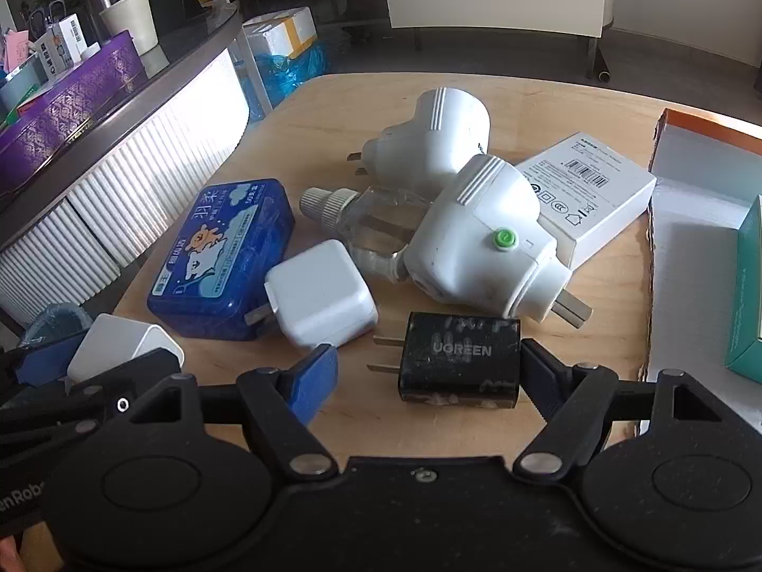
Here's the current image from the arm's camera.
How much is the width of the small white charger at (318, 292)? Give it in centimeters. 4.0cm.
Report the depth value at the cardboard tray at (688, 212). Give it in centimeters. 19.4cm.
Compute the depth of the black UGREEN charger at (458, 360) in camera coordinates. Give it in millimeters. 140mm.
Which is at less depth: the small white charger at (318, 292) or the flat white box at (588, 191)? The small white charger.
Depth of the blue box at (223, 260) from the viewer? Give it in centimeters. 17.0cm.
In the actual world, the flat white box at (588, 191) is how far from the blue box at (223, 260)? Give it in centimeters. 17.9cm.
